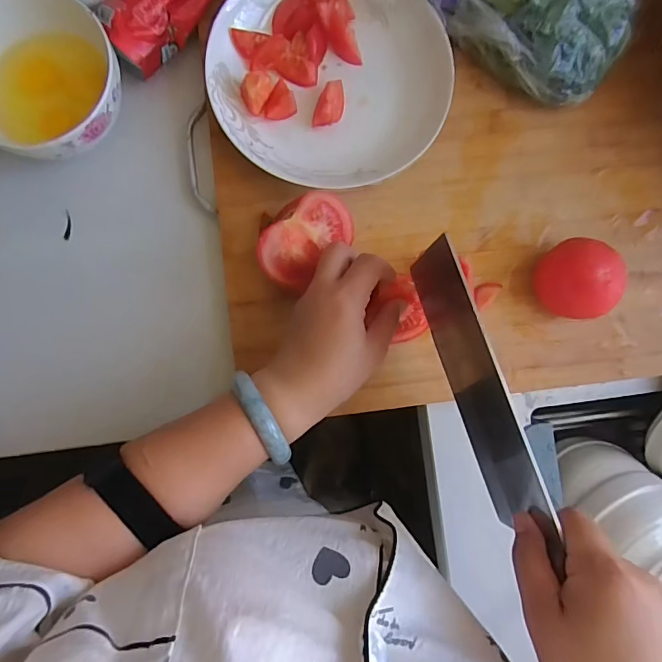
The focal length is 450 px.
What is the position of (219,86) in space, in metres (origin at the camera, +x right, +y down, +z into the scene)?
(-0.094, -0.206, 0.368)

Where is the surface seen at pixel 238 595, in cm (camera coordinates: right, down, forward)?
(-4.4, 12.4, 21.5)

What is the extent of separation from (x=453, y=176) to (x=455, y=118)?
0.055m

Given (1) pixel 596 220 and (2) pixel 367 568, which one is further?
(1) pixel 596 220

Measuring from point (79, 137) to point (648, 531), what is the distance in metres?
0.596

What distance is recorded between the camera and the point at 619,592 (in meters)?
0.227

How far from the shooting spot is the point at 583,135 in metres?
0.418

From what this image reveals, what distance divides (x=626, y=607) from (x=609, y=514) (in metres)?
0.228

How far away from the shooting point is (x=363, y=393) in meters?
0.397

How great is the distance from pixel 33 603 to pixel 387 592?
0.168 metres

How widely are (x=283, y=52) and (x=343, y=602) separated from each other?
41.3 cm

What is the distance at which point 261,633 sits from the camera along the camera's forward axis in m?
0.200

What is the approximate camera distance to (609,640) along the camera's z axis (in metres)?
0.221

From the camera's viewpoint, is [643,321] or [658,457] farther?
[658,457]

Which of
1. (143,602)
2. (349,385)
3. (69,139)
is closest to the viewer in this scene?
(143,602)

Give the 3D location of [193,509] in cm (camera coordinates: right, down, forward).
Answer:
(-8.3, 10.7, 27.2)

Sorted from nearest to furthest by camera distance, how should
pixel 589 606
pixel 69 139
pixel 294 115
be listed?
1. pixel 589 606
2. pixel 69 139
3. pixel 294 115

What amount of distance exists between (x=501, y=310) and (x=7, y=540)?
379 mm

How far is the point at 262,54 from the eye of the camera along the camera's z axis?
14.98 inches

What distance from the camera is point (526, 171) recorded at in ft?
1.353

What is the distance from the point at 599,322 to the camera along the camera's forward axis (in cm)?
41.3

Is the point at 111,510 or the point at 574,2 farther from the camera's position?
the point at 574,2

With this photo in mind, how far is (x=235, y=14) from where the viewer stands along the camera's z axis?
0.365m
